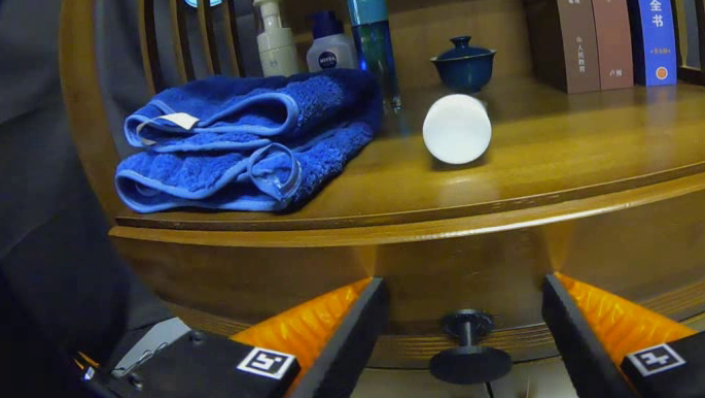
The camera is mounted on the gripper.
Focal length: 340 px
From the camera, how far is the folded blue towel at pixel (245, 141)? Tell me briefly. Close to 0.182 m.
